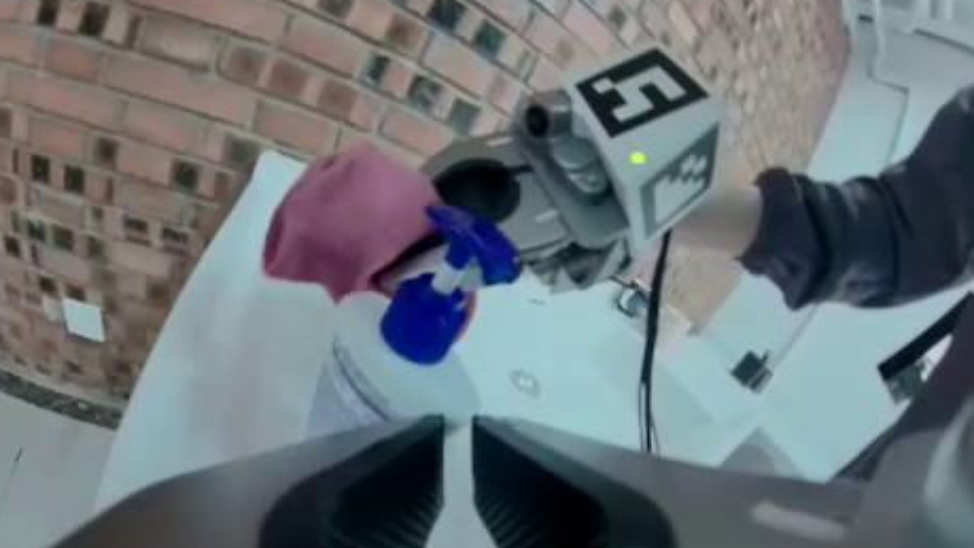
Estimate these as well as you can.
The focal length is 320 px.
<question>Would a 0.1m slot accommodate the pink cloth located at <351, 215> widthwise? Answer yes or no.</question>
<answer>Yes</answer>
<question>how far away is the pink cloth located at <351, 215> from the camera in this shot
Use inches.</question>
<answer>5.5in</answer>
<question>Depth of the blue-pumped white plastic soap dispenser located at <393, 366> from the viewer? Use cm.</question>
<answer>12.1cm</answer>
